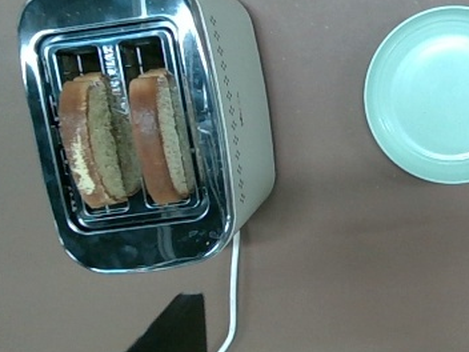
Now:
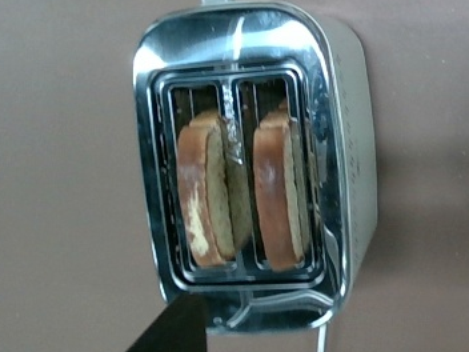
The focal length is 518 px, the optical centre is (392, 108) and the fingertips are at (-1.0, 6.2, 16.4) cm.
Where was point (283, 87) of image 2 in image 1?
[159, 44]
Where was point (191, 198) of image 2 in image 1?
[74, 141]
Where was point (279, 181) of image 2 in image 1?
[154, 122]
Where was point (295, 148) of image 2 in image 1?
[174, 98]
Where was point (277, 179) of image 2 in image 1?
[152, 120]
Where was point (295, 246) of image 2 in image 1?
[174, 180]
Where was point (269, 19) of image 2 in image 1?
out of view
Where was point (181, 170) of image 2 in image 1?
[64, 118]
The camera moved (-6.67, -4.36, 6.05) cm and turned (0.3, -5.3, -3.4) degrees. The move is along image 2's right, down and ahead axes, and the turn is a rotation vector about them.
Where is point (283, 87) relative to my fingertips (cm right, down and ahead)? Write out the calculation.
In image 1: (159, 44)
Lens distortion: small
Without the rotation = (159, 44) rotated by (-0.3, 5.3, 3.4) degrees = (218, 37)
Parallax in x = 218 - 283 = -65 px
Pixels from centre = 218 - 392 = -174 px
Depth = (focal length * move right - pixels from centre * move ahead) / parallax = (518 * (-6.67) - (-174) * 6.05) / (-65) = (-3455.06 - (-1052.7)) / (-65) = -2402.36 / (-65) = 37.0 cm
Right of the camera = (x - centre x) * depth / focal length = (283 - 392) * 37.0 / 518 = -7.8 cm
Down from the camera = (y - centre y) * depth / focal length = (87 - 108) * 37.0 / 518 = -1.5 cm
From the fingertips = (right, down, depth) - fingertips = (-7.8, -1.5, 37.0) - (-1.0, 6.2, 16.4) = (-6.8, -7.7, 20.6) cm
Would the fingertips close on that exact spot? no
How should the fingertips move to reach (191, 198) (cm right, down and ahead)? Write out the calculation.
In image 1: (74, 141)
Lens distortion: small
Without the rotation = (74, 141) rotated by (-0.3, 5.3, 3.4) degrees = (135, 125)
Parallax in y = 125 - 198 = -73 px
Pixels from centre = 125 - 108 = 17 px
Depth = (focal length * move down - pixels from centre * move ahead) / parallax = (518 * (-4.36) - 17 * 6.05) / (-73) = (-2258.48 - 102.85) / (-73) = -2361.33 / (-73) = 32.3 cm
Right of the camera = (x - centre x) * depth / focal length = (191 - 392) * 32.3 / 518 = -12.5 cm
Down from the camera = (y - centre y) * depth / focal length = (198 - 108) * 32.3 / 518 = 5.6 cm
From the fingertips = (right, down, depth) - fingertips = (-12.5, 5.6, 32.3) - (-1.0, 6.2, 16.4) = (-11.5, -0.6, 15.9) cm
Would the fingertips close on that exact spot? no
